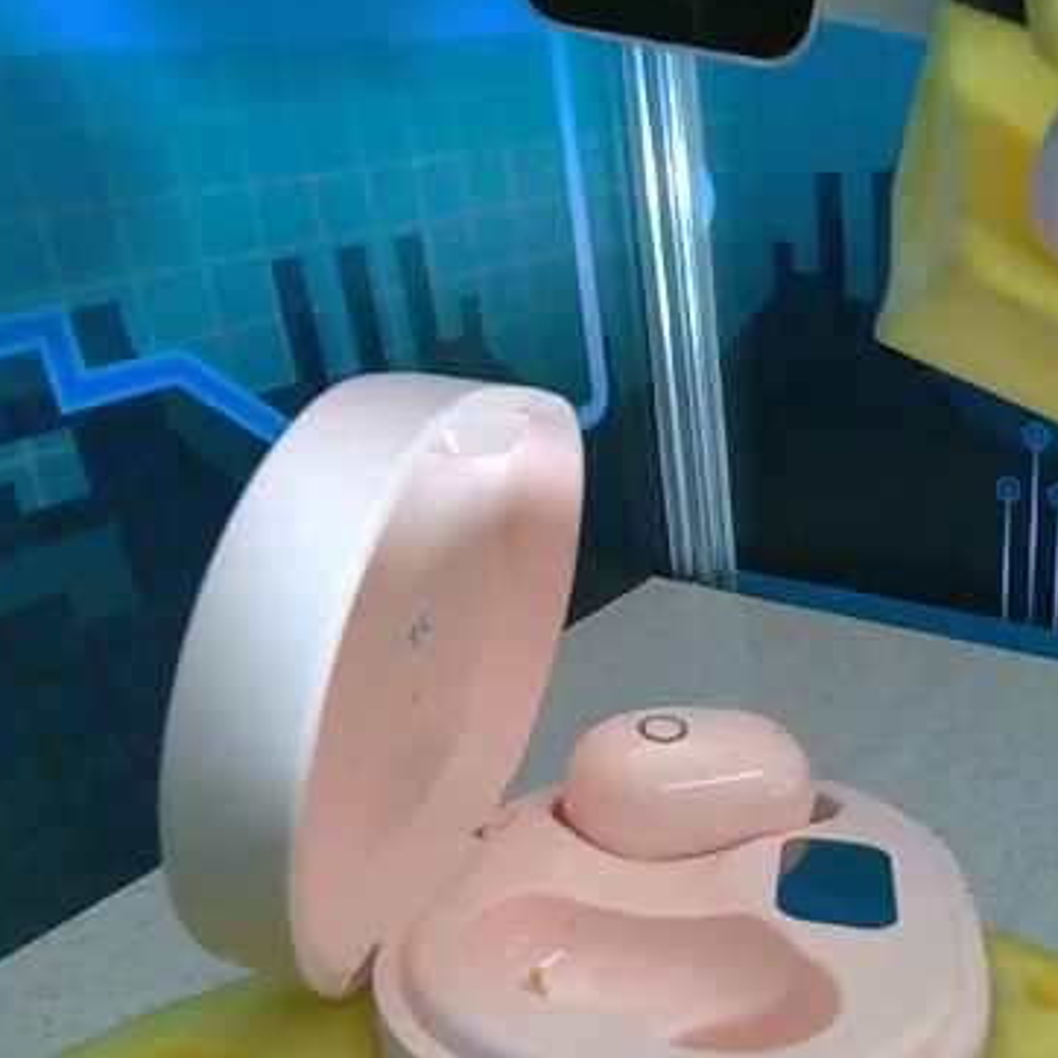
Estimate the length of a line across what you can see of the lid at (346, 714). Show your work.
Real size: about 3.6 cm
Opposite edges: (262, 969), (458, 381)
Size in pixels = sqrt((458 - 262)^2 + (969 - 381)^2) = 620 px
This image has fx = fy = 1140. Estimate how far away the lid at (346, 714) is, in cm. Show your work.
Depth = focal length * real size / size in pixels = 1140 * 3.6 / 620 = 6.6 cm
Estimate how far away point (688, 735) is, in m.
0.093
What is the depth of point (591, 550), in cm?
86.4
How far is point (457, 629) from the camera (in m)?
0.089
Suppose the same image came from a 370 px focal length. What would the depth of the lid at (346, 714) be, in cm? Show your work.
Depth = focal length * real size / size in pixels = 370 * 3.6 / 620 = 2.1 cm
